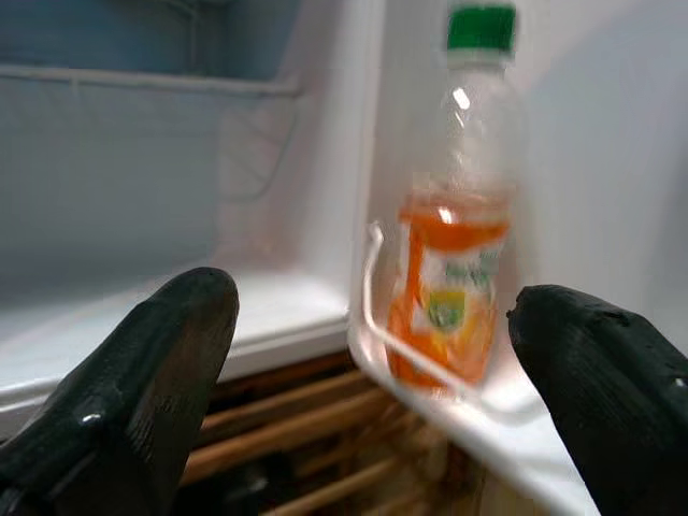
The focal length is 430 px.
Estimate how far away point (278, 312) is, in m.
0.37
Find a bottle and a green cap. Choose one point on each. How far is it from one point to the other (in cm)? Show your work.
Bottle: at (455, 210), depth ≈ 19.9 cm
Green cap: at (476, 26), depth ≈ 17.7 cm
Difference across the image ≈ 7.3 cm
Depth difference = 19.9 - 17.7 = 2.2 cm
Distance = sqrt(difference across the image^2 + depth difference^2) = sqrt(7.3^2 + 2.2^2) = 7.6 cm
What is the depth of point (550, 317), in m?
0.09
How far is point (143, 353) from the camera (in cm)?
6.3
